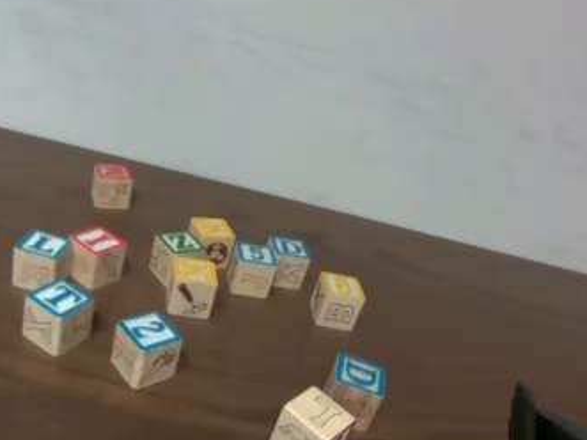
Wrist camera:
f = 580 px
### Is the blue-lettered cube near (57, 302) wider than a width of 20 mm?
Yes

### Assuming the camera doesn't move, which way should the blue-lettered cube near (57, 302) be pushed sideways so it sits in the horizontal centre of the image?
right

